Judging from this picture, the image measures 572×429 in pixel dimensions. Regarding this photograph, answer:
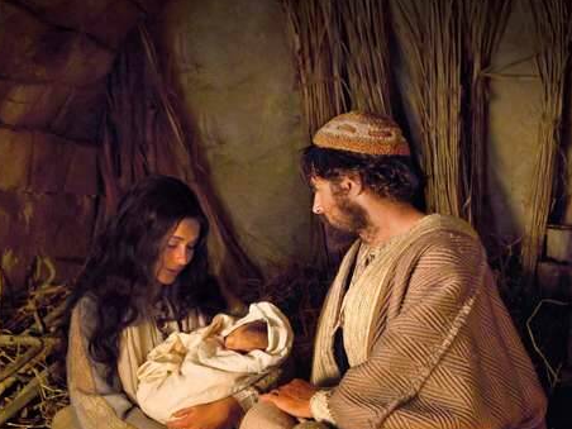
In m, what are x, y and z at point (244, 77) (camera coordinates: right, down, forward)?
(-0.21, -0.70, 4.02)

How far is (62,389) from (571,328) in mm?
2160

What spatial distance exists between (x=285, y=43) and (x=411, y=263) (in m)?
1.94

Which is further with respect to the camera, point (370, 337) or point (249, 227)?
point (249, 227)

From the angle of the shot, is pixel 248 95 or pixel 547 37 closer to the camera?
pixel 547 37

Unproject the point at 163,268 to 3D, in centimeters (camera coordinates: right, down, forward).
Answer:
(-42, 19, 270)

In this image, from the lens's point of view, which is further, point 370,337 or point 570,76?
point 570,76

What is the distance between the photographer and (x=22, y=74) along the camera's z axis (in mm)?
3463

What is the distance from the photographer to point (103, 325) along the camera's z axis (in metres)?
2.61

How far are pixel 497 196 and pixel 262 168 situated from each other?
118 centimetres

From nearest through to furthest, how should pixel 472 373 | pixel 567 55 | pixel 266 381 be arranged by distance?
pixel 472 373, pixel 266 381, pixel 567 55

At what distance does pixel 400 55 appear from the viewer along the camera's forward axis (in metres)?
3.73

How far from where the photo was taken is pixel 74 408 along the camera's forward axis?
8.55 ft

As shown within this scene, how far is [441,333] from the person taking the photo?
2.13m

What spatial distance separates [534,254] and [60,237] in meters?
2.24

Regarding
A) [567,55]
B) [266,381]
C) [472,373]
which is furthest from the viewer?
[567,55]

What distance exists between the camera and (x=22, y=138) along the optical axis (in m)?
3.60

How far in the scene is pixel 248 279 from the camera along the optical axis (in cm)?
406

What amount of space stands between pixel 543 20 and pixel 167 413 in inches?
90.1

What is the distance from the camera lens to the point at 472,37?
11.5 ft

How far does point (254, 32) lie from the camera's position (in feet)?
13.0

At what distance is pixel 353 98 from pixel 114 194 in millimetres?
1363

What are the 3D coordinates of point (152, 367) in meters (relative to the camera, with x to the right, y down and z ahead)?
(-0.43, 0.49, 2.50)
